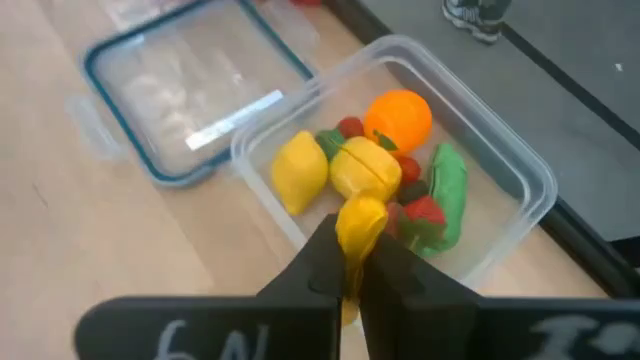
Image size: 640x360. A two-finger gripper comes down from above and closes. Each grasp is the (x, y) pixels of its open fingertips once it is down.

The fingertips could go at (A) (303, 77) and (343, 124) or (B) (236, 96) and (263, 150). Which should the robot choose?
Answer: A

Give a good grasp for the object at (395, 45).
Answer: [[332, 61], [362, 110]]

